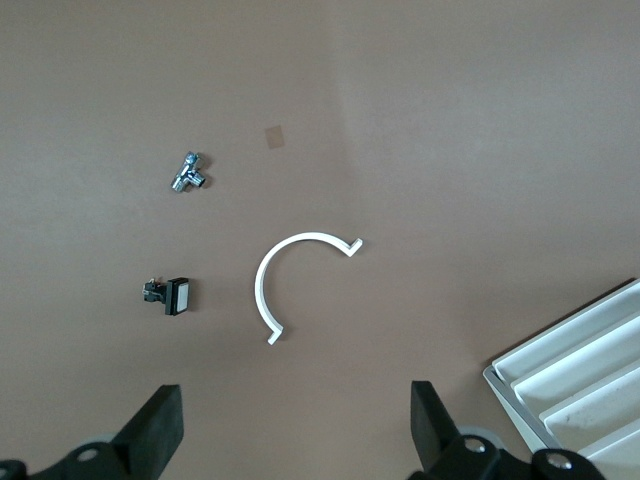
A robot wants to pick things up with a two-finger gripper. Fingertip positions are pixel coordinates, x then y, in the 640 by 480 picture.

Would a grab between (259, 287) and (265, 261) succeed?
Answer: No

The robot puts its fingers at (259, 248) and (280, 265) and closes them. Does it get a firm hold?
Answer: Yes

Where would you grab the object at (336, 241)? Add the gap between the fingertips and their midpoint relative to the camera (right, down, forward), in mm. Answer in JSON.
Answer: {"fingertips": [[264, 246], [280, 259]], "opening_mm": 29, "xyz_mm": [-73, 13, 562]}

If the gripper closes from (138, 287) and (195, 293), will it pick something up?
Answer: Yes

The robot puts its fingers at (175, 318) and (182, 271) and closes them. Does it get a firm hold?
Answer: Yes

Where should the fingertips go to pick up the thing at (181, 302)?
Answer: [[142, 279], [192, 308]]

